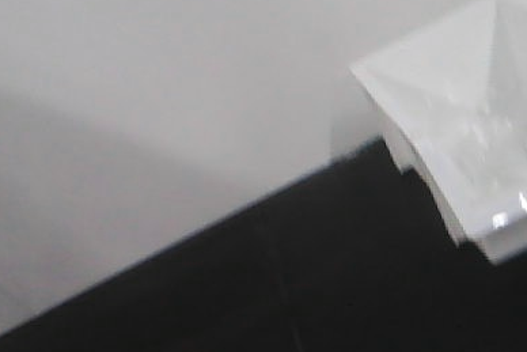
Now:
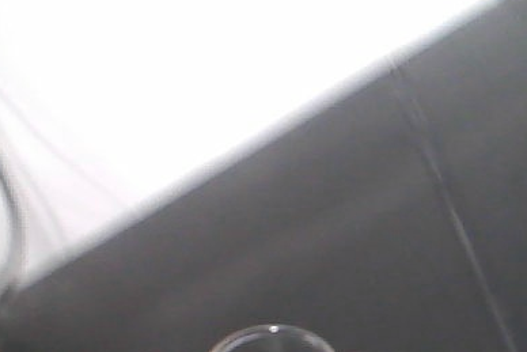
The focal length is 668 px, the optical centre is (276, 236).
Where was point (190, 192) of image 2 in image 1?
[88, 299]
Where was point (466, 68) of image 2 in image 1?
[307, 217]
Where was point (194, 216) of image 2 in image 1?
[93, 322]
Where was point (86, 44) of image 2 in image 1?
[7, 184]
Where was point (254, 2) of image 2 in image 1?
[149, 158]
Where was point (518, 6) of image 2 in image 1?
[343, 170]
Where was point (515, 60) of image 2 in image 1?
[340, 216]
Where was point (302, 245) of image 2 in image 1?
out of view
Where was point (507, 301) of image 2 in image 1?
out of view
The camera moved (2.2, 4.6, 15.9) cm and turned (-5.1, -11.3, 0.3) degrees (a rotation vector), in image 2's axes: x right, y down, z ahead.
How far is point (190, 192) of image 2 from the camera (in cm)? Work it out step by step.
Match in image 1: (88, 299)
Lens distortion: small
Corrected for the turn = (88, 299) rotated by (5.1, 11.3, -0.3) degrees = (225, 239)
Disparity in y = 239 - 192 = 47 px
Pixels from centre = 239 - 236 = 3 px
Depth = (focal length × move down - pixels from centre × move ahead) / disparity = (668 × 4.6 - 3 × 15.9) / 47 = (3072.8 - 47.7) / 47 = 3025.1 / 47 = 64.4 cm
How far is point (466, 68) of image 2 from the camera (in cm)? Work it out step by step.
Match in image 1: (307, 217)
Lens distortion: small
Corrected for the turn = (307, 217) rotated by (5.1, 11.3, -0.3) degrees = (443, 155)
Disparity in y = 155 - 68 = 87 px
Pixels from centre = 155 - 236 = -81 px
Depth = (focal length × move down - pixels from centre × move ahead) / disparity = (668 × 4.6 - (-81) × 15.9) / 87 = (3072.8 - (-1287.9)) / 87 = 4360.7 / 87 = 50.1 cm
